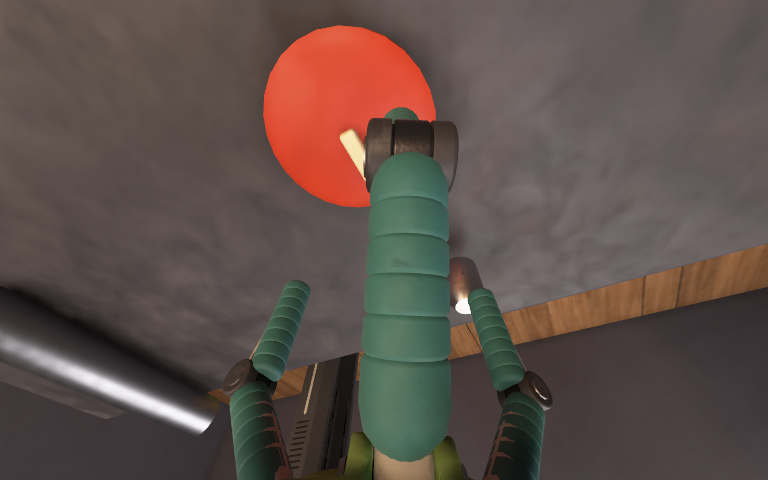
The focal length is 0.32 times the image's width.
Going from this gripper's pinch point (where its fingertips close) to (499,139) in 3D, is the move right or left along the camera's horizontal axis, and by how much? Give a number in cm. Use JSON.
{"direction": "right", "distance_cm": 6.6}

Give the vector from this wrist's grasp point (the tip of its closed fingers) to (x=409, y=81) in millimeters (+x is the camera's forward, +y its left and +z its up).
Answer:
(-3, -8, 80)

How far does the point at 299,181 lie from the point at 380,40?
84 mm

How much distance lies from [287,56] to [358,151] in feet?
0.172

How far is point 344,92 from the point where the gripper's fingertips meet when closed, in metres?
0.080

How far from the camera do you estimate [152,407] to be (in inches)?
12.61

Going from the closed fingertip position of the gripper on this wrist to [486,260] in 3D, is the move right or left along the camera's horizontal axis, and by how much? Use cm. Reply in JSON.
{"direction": "right", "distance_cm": 8.0}

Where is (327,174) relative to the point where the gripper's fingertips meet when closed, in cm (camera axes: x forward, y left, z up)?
(2.7, 3.6, 4.3)

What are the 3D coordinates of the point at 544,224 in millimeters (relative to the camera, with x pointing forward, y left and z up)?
(200, -118, 11)

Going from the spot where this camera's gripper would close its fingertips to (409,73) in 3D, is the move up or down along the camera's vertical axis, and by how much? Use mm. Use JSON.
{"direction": "up", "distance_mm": 83}

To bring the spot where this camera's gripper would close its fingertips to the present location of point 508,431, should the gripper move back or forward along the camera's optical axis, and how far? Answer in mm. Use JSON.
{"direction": "back", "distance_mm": 41}

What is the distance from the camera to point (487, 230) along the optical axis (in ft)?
0.671

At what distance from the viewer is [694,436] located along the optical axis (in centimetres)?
105.1

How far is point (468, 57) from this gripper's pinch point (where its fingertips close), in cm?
10.7

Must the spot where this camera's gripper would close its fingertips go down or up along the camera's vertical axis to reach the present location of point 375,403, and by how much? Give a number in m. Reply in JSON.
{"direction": "down", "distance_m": 0.016}

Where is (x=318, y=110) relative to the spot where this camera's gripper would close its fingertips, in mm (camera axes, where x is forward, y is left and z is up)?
(6, 37, 71)

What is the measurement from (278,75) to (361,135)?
0.047m

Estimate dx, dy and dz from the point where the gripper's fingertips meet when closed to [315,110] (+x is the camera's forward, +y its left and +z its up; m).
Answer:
(0.006, 0.038, 0.071)

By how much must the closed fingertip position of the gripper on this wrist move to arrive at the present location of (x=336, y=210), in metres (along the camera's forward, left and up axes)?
(0.067, 0.038, 0.027)

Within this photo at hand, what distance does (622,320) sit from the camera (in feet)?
4.732
